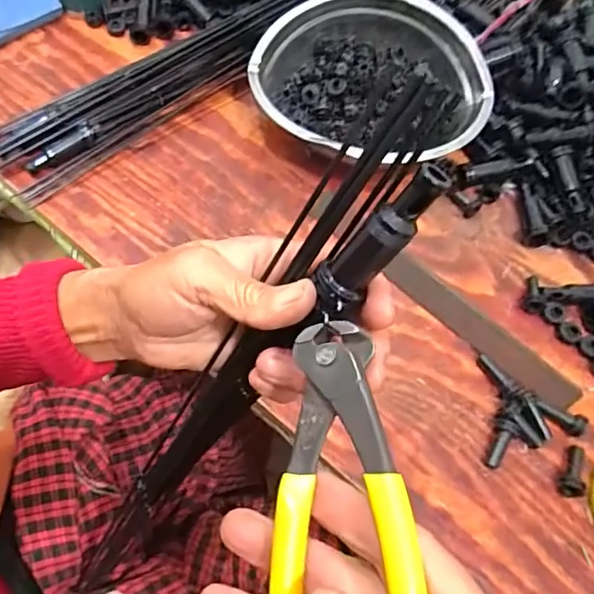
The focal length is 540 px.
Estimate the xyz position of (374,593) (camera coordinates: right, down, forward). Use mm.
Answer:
(26, 106, 199)

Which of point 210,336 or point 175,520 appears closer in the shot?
point 210,336

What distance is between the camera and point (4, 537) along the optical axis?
1.523 ft

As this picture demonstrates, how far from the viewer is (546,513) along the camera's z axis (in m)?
0.429

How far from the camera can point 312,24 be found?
21.78 inches

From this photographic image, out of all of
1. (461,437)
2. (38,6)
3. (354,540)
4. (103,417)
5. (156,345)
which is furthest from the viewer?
(38,6)

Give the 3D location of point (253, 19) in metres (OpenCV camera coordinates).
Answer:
(-0.048, -0.291, 0.572)

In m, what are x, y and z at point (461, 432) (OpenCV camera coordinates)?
(0.125, 0.106, 0.448)

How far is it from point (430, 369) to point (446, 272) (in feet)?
0.317

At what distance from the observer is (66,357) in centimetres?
28.9

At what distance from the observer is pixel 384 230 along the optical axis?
217 mm

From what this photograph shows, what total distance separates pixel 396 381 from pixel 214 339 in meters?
0.215

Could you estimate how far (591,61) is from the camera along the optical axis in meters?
0.613

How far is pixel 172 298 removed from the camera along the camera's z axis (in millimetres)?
247

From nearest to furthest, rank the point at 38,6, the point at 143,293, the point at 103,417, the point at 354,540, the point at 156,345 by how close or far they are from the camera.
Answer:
the point at 354,540 < the point at 143,293 < the point at 156,345 < the point at 103,417 < the point at 38,6

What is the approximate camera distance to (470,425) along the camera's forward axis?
45.2 cm

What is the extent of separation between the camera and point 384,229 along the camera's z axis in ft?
0.710

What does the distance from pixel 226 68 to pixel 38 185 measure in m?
0.226

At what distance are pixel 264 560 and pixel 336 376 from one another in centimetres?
7.8

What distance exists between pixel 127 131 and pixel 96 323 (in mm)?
298

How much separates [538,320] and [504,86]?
25.0 centimetres

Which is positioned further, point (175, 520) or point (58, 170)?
point (175, 520)

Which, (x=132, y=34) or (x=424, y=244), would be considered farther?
(x=132, y=34)
